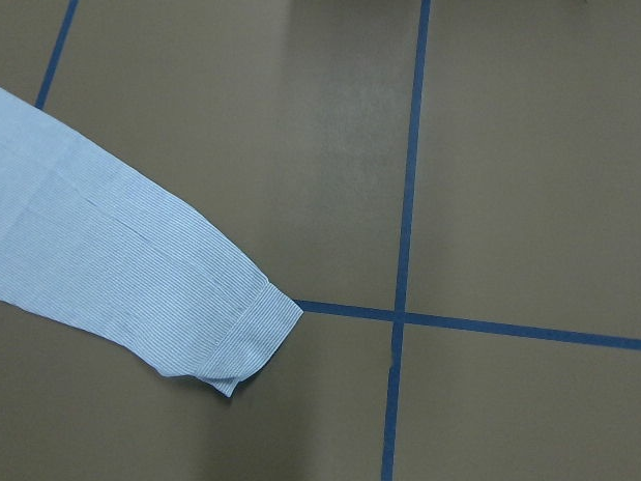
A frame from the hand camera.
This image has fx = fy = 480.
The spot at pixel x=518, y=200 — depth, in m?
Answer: Roughly 0.472m.
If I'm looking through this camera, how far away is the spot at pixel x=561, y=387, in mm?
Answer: The spot at pixel x=561, y=387 sits about 424mm away.
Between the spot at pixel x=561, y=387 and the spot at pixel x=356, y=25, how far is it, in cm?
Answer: About 42.2cm.
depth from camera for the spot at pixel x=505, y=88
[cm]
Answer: I'd say 50.6cm.
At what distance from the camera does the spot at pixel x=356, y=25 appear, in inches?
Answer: Depth: 20.9in.
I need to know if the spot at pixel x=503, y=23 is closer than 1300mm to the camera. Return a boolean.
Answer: true
